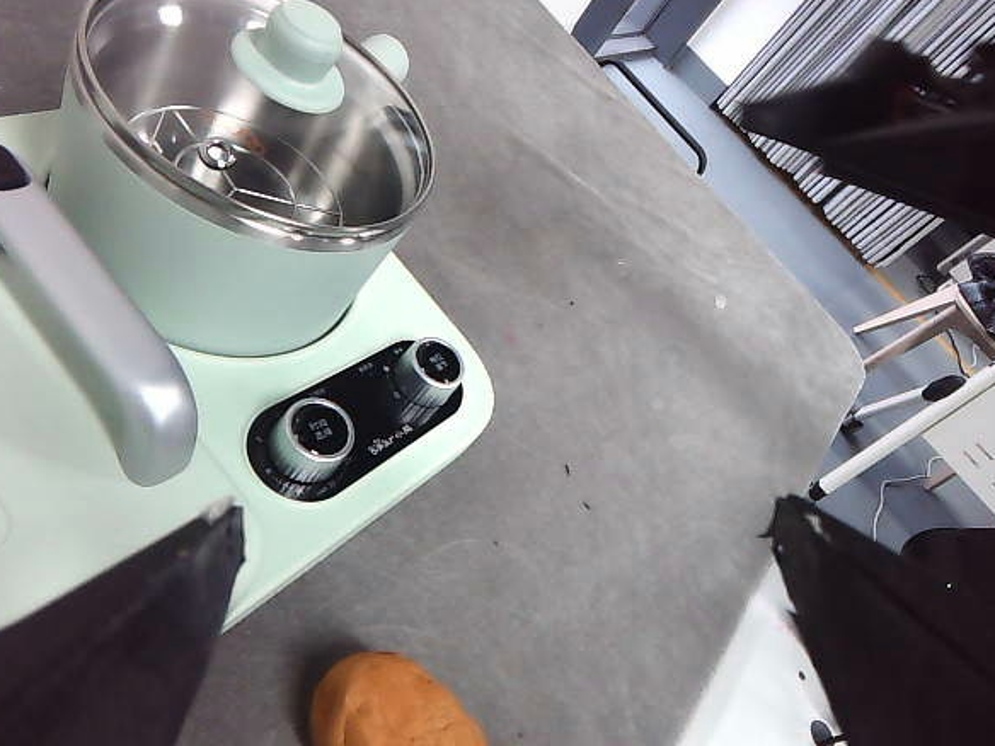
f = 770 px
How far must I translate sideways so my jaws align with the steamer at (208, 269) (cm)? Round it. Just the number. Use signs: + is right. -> -12
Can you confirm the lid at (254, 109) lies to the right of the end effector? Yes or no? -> No.
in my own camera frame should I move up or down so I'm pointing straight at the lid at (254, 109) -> up
